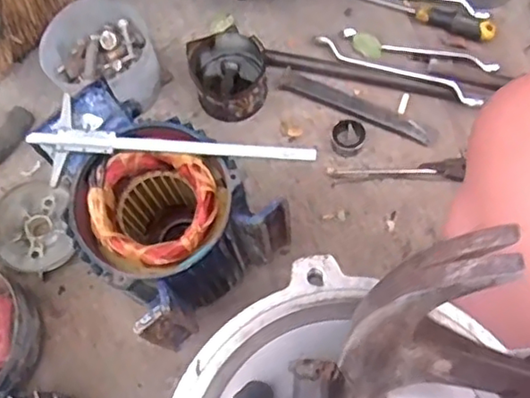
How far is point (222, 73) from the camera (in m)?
0.815
